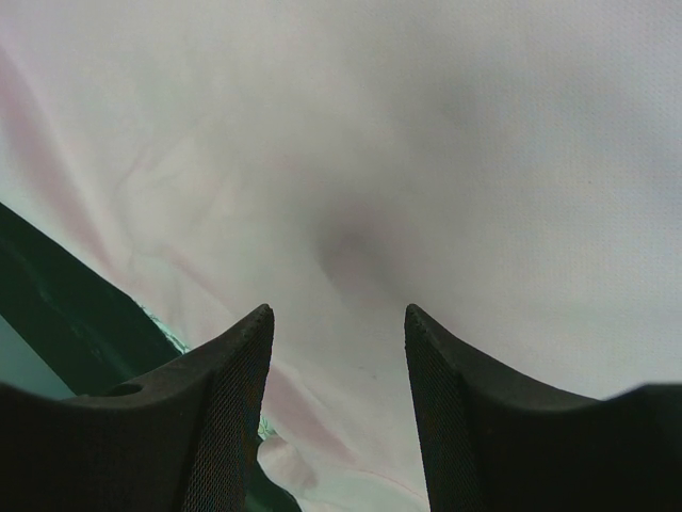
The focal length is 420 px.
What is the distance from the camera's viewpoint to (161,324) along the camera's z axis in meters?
0.243

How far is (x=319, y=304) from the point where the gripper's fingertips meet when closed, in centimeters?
4.7

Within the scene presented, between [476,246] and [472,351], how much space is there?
0.069 metres

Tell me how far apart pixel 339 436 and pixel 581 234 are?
5.97 inches

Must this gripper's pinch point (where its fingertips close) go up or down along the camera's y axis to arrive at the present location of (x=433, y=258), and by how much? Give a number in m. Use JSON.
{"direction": "up", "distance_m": 0.020}

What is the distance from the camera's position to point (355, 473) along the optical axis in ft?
0.743

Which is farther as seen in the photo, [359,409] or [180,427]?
[359,409]

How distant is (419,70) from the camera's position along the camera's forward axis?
144 millimetres

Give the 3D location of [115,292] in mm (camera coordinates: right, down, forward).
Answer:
(-134, 19, 248)

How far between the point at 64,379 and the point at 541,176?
0.335 metres

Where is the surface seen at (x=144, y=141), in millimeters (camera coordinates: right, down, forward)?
(-93, -56, 196)

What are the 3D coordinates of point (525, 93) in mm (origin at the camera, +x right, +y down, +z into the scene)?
(60, -55, 135)

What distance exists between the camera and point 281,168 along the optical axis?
176 millimetres

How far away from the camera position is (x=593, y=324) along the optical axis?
0.155 meters

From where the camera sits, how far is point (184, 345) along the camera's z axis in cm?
24.1

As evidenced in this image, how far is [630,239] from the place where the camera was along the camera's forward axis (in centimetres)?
14.0

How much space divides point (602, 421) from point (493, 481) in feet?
0.092

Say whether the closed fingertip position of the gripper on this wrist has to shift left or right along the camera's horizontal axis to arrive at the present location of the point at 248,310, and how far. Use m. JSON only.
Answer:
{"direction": "left", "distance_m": 0.045}

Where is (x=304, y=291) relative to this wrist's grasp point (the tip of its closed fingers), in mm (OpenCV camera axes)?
(-16, -5, 47)

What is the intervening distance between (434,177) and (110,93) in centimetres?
15.4

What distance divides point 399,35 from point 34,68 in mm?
182

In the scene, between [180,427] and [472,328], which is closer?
[180,427]

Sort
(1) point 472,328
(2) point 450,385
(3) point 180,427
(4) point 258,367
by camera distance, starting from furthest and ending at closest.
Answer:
(1) point 472,328, (4) point 258,367, (2) point 450,385, (3) point 180,427

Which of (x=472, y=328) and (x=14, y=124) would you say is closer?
(x=472, y=328)

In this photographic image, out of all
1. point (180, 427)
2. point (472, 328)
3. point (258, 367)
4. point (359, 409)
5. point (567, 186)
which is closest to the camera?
point (180, 427)

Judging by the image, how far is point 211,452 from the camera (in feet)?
0.257

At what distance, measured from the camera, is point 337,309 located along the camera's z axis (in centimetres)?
19.3
